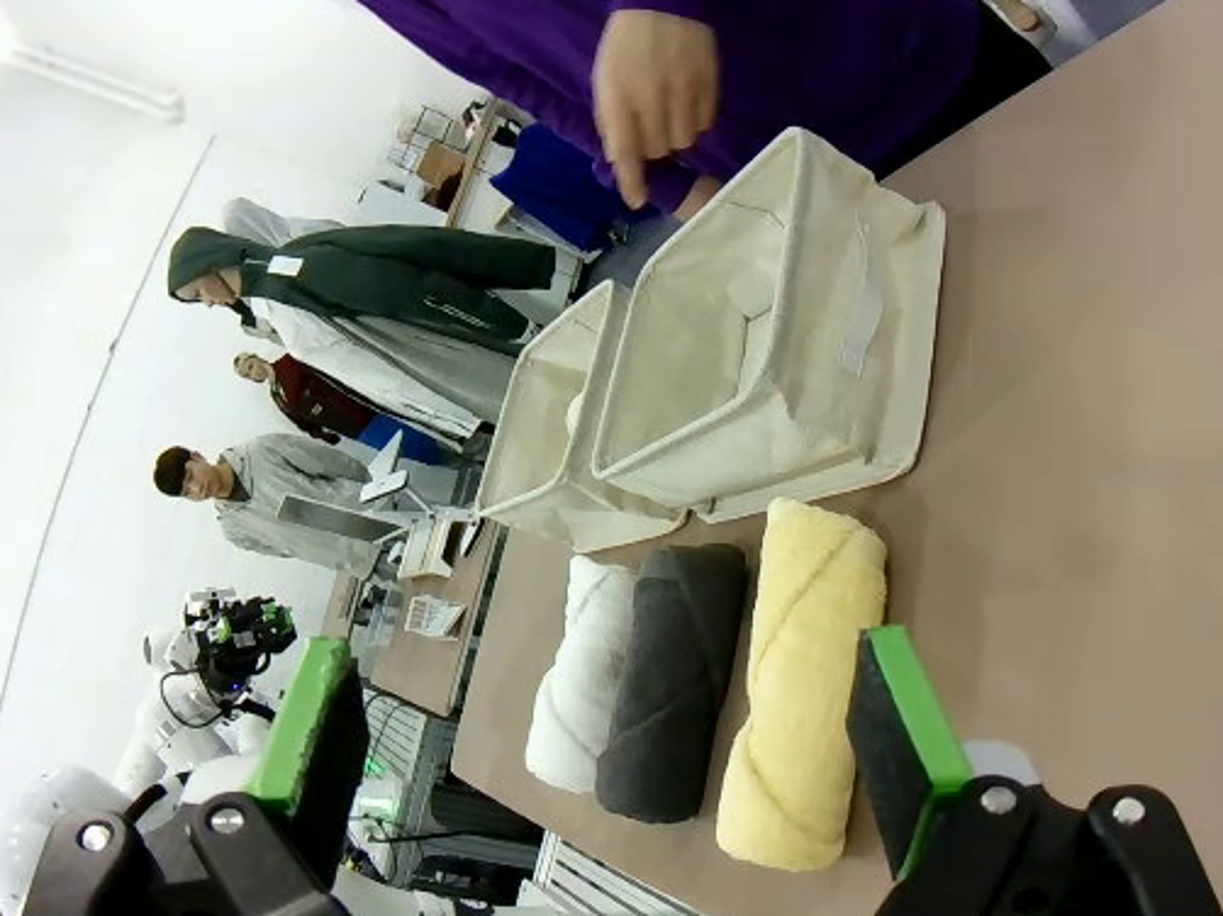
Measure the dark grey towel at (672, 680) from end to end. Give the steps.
True span ≈ 21.1 cm
Opposite edges: (642, 820), (701, 549)
Apparent span = √((701 - 642)² + (820 - 549)²) = 277 px
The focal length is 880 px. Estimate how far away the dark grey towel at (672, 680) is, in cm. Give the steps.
Distance from the camera = focal length × true span / apparent span = 880 × 21.1 / 277 = 67.0 cm
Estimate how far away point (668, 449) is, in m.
0.633
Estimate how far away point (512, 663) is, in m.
1.113
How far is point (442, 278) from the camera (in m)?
2.119
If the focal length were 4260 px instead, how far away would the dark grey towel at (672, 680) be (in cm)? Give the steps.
Distance from the camera = focal length × true span / apparent span = 4260 × 21.1 / 277 = 324.5 cm
